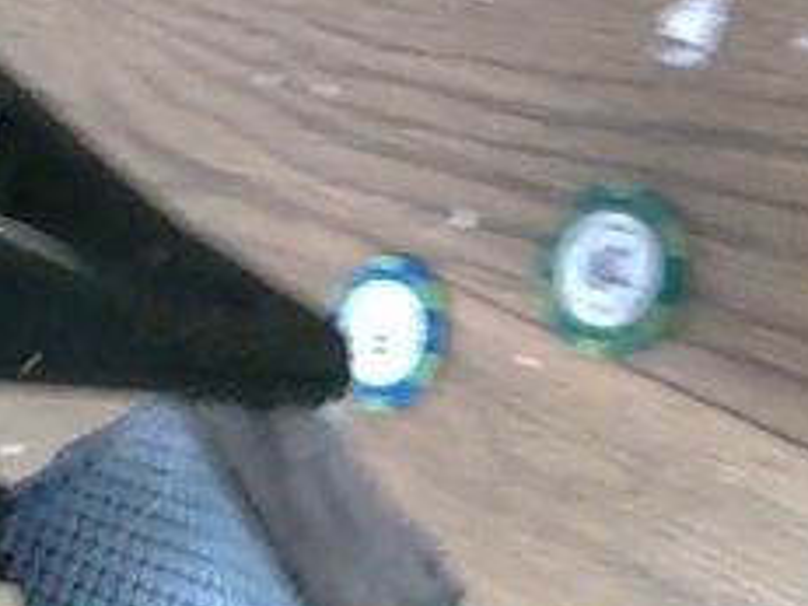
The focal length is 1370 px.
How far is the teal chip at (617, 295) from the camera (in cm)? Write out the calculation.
True size ≈ 3.8 cm
Edges: (617, 187), (617, 355)
Size in the image = 355 − 187 = 168 px
Distance from the camera = focal length × true size / size in the image = 1370 × 3.8 / 168 = 31.0 cm
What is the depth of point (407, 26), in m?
0.37
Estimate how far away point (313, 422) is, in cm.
19.7
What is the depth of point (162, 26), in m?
0.44
